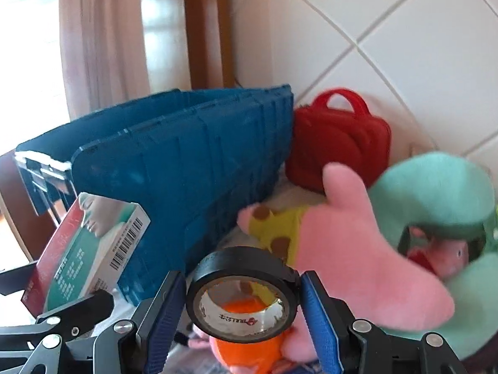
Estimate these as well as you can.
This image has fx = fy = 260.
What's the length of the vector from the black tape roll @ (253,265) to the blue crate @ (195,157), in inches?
10.3 in
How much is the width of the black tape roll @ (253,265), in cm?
5.3 cm
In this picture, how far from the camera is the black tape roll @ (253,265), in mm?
116 mm
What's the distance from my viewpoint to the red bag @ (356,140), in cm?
57.2 cm
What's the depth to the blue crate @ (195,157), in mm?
349 mm
